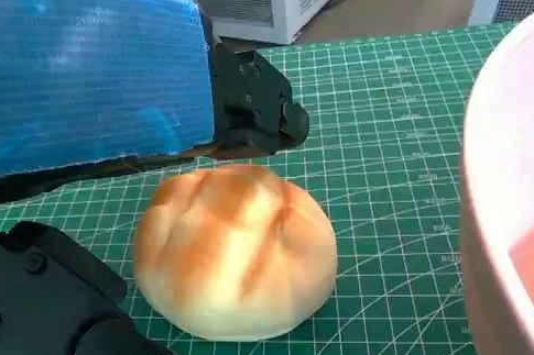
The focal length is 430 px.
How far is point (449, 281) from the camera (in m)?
0.167
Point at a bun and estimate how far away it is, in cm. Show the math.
Location: (233, 248)
Endpoints: (133, 252), (336, 252)
Apparent size = 336 - 133 = 203 px
Real size ≈ 7.5 cm
Distance = focal length * real size / apparent size = 430 * 7.5 / 203 = 15.9 cm
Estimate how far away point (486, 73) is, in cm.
9.9
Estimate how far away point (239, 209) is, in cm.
15.3
